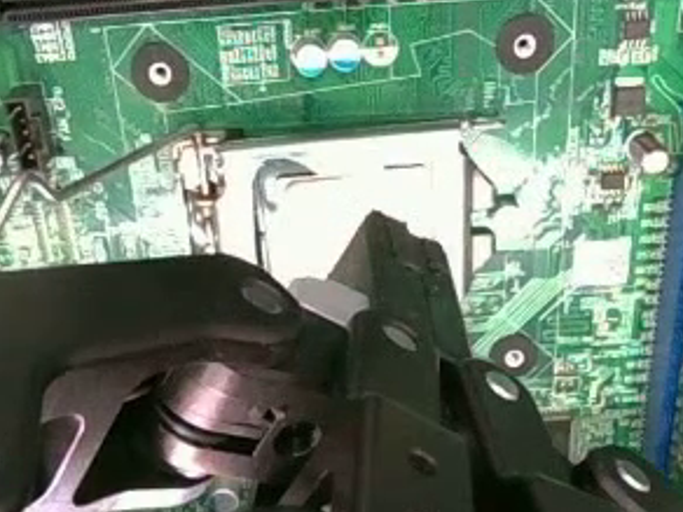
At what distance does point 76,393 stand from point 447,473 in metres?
0.038

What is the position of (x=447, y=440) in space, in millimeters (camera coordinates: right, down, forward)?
(11, 20, 99)

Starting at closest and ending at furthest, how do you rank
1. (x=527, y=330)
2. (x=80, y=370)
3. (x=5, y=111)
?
(x=80, y=370), (x=5, y=111), (x=527, y=330)

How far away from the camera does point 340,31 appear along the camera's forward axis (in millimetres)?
192

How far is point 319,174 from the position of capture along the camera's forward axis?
0.656 ft

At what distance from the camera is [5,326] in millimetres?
87

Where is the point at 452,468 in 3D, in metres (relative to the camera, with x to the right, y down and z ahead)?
(0.011, 0.022, 0.094)

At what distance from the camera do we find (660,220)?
21.3cm

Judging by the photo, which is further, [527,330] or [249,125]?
[527,330]

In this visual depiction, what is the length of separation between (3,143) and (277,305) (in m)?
0.106

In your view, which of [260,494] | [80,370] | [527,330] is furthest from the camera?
[527,330]

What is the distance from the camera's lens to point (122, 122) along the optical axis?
19.8 cm

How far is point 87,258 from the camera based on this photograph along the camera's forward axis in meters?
0.211

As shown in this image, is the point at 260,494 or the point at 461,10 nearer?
the point at 260,494

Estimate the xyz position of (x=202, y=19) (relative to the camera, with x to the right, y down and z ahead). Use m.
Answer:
(-0.028, -0.047, 0.191)

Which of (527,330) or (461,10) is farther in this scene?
(527,330)

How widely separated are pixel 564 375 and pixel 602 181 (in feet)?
0.169

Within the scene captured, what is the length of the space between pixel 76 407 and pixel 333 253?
11.7cm

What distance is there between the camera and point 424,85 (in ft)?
0.650

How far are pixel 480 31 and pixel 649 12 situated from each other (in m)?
0.034

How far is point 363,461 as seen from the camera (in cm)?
8.8

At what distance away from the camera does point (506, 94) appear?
0.655ft

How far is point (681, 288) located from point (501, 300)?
40mm
